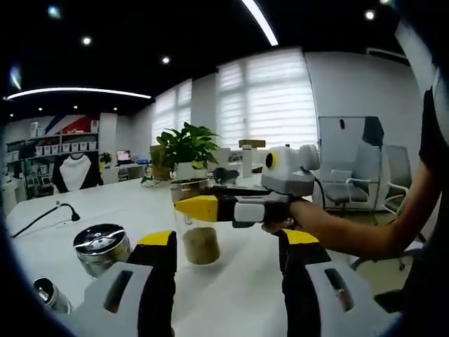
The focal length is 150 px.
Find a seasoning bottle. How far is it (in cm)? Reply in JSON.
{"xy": [199, 235], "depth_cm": 16.3}
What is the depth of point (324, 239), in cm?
15.0
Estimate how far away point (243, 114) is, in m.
2.340
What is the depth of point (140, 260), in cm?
5.9
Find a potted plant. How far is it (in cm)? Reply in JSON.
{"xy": [184, 151], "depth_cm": 80.5}
